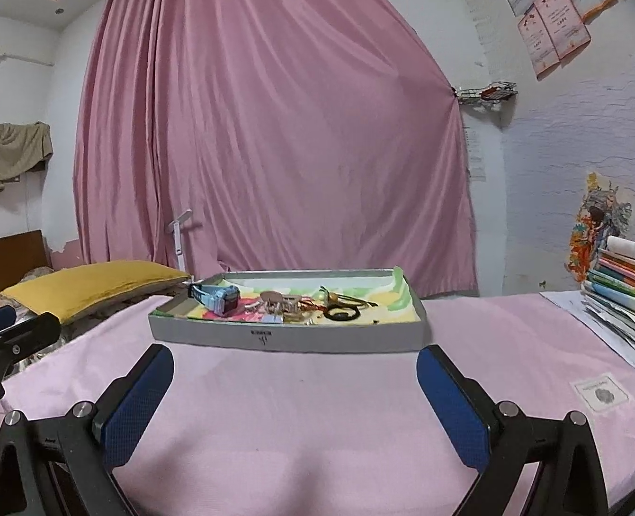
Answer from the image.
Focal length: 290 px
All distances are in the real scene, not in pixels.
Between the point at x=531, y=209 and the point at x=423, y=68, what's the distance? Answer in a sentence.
The vector from the point at x=531, y=209 to the point at x=423, y=68 has a length of 32.3 inches.
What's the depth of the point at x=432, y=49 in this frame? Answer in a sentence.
Looking through the camera, the point at x=432, y=49 is about 44.3 inches away.
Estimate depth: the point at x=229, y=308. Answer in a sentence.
In camera coordinates, the point at x=229, y=308 has a depth of 16.6 inches.
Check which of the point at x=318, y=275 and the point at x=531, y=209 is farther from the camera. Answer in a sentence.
Of the point at x=318, y=275 and the point at x=531, y=209, the camera is farther from the point at x=531, y=209.
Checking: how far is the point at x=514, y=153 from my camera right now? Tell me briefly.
The depth of the point at x=514, y=153 is 43.3 inches.
